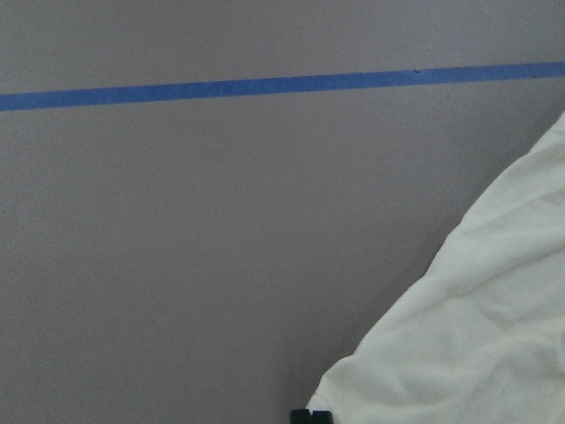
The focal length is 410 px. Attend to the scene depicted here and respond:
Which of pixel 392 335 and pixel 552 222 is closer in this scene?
pixel 392 335

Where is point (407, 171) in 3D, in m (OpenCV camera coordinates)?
(0.062, -0.021, 0.204)

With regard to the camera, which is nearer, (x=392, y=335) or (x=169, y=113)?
(x=392, y=335)

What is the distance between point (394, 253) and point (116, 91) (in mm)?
162

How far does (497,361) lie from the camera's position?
0.17 m

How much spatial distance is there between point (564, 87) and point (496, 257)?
0.12m

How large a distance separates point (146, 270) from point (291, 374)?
0.08 metres

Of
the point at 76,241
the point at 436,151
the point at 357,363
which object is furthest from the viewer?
the point at 436,151

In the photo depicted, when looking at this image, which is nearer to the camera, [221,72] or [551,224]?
[551,224]

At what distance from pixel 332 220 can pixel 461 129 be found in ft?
0.28

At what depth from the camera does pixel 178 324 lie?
17.6 centimetres

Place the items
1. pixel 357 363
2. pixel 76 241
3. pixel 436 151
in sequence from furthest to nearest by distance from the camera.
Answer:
pixel 436 151
pixel 76 241
pixel 357 363

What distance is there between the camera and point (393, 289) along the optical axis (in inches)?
7.25

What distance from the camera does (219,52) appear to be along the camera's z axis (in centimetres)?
22.4

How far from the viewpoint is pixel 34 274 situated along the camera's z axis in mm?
180

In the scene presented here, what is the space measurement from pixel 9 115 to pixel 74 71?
0.04 meters

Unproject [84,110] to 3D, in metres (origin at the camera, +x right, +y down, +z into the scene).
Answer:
(-0.101, -0.053, 0.208)

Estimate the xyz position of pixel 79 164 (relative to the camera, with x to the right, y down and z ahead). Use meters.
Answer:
(-0.098, -0.024, 0.198)

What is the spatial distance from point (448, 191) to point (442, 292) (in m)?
0.05

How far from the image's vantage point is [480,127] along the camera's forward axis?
21.5 cm

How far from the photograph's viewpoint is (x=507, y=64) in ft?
0.76

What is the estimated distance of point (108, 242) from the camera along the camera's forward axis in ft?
0.61

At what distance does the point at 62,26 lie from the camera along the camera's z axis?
22.5 cm
